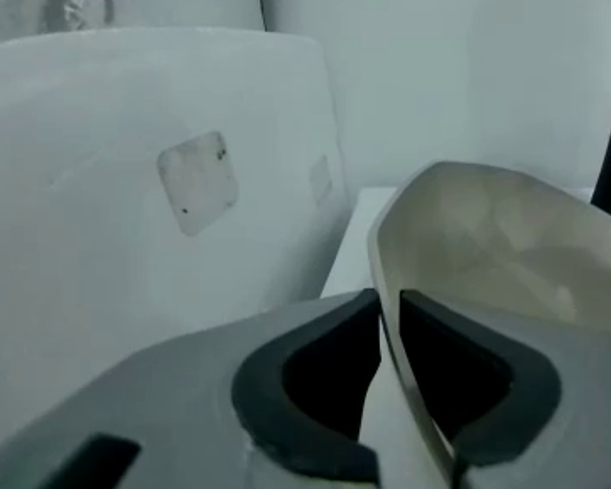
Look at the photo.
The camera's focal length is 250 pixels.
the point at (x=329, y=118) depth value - 0.332 m.
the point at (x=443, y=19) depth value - 0.204 m.
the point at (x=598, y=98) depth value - 0.161 m.
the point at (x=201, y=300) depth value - 0.187 m.
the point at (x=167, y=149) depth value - 0.147 m.
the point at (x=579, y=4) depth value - 0.099 m.
